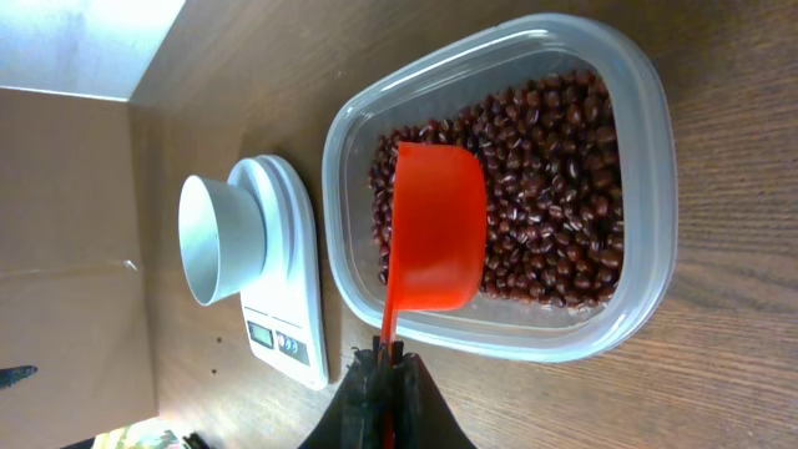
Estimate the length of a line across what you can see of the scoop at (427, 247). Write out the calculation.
Physical size ≈ 2.6 cm
Endpoints: (392, 244), (484, 252)
Apparent size = √((484 - 392)² + (252 - 244)²) = 92 px
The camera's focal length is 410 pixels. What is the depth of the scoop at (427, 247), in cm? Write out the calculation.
Distance = focal length · physical size / apparent size = 410 · 2.6 / 92 = 11.6 cm
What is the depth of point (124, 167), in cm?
103.6
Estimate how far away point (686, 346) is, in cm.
16.8
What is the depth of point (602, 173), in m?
0.146
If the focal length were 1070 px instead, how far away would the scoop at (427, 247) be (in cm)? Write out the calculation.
Distance = focal length · physical size / apparent size = 1070 · 2.6 / 92 = 30.2 cm
